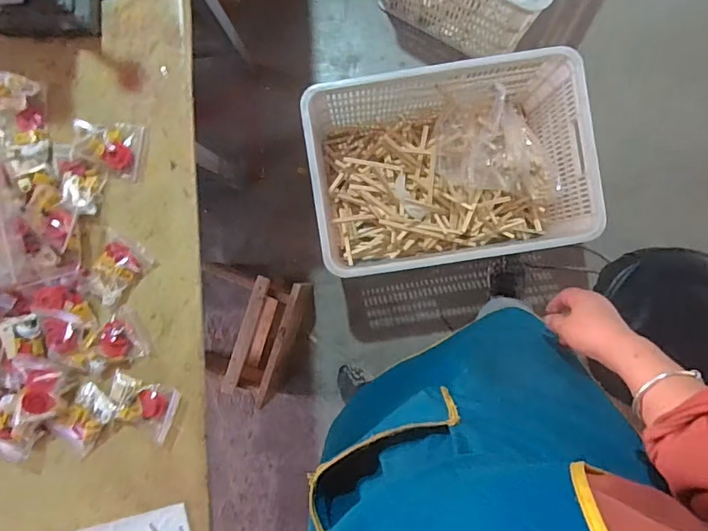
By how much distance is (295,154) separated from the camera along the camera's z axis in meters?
1.398

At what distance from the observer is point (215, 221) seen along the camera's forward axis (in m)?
1.429

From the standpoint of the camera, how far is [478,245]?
4.286ft

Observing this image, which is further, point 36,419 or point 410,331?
point 410,331

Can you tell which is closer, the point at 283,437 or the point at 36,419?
the point at 36,419

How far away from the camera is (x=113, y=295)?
2.034 ft

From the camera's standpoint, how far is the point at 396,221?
4.189 feet

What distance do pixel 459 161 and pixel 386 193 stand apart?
20.3cm

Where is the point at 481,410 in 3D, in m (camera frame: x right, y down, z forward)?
(0.127, 0.144, 0.480)

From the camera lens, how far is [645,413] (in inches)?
17.39

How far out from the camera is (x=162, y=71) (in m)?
0.634

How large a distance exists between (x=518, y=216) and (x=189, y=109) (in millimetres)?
956

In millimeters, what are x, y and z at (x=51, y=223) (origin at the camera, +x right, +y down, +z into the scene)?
(-368, -51, 594)

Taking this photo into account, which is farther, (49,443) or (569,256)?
(569,256)

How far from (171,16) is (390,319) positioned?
3.206 ft

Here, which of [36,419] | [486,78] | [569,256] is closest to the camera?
[36,419]

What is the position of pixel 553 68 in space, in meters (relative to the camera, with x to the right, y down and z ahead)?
(0.471, -0.466, 1.133)

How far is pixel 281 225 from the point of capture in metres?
1.442

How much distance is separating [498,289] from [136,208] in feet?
3.073

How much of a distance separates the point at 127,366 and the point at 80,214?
20.2 centimetres

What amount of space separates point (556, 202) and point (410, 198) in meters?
0.372

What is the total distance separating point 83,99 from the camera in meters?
0.641

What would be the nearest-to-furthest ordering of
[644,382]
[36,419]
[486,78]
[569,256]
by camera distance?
1. [644,382]
2. [36,419]
3. [486,78]
4. [569,256]
